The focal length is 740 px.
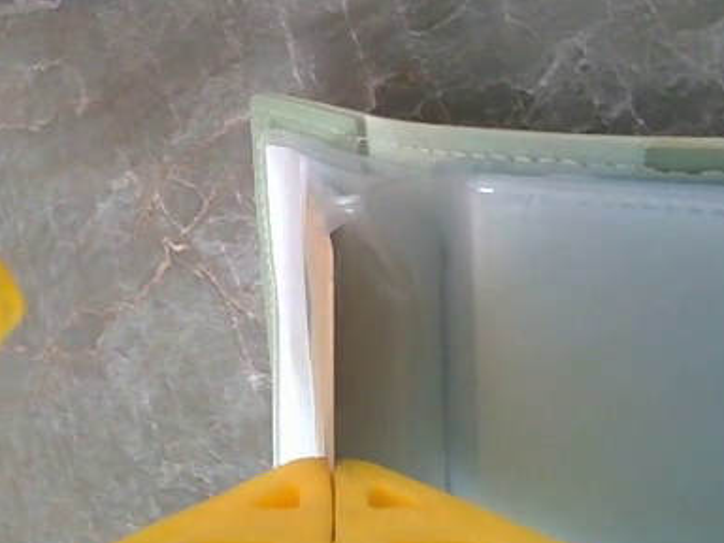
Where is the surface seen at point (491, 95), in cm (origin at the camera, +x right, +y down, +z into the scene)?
(2.5, -3.4, 14.2)

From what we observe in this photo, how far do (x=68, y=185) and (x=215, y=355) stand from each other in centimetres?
10.2

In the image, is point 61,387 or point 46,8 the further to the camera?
point 61,387

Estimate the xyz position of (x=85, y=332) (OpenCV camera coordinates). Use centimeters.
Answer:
(-11.3, 2.5, 29.9)

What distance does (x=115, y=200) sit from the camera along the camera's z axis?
0.839ft

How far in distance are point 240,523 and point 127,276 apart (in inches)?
7.99

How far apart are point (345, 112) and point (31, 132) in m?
0.184

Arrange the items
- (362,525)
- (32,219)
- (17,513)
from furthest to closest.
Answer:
1. (17,513)
2. (32,219)
3. (362,525)

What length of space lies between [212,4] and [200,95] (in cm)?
2.6

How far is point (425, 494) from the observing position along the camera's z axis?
0.081 m

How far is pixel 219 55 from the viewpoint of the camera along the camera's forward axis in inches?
7.74

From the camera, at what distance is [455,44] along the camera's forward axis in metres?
0.144

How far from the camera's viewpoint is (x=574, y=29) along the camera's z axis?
0.416 ft

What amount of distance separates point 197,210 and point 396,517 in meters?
0.161

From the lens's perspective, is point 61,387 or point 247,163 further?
point 61,387

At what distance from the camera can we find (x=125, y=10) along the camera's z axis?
0.224 metres

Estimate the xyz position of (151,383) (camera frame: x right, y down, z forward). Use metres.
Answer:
(-0.076, 0.040, 0.268)

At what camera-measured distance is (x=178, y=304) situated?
0.794 ft

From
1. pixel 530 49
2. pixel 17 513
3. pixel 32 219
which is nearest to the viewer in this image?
pixel 530 49

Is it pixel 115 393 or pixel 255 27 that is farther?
pixel 115 393

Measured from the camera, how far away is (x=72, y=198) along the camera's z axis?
280 millimetres

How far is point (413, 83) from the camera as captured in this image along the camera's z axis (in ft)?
0.504

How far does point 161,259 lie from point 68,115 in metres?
0.073
